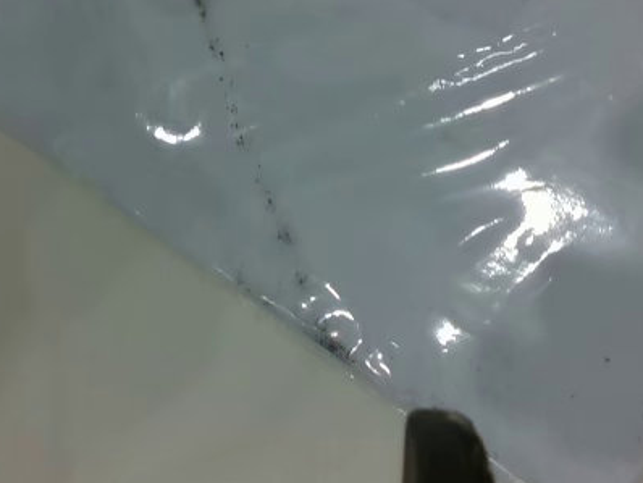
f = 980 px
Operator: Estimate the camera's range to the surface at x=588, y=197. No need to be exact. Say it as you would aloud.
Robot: Thirty-one centimetres
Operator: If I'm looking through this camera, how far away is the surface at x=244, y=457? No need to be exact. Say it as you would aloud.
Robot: Thirty-four centimetres
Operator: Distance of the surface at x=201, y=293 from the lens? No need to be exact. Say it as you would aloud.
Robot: Thirty-four centimetres
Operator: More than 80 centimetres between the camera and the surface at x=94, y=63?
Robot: Nope
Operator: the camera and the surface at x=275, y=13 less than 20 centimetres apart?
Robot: Nope
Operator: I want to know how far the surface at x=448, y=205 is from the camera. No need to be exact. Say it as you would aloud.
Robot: Thirty-two centimetres
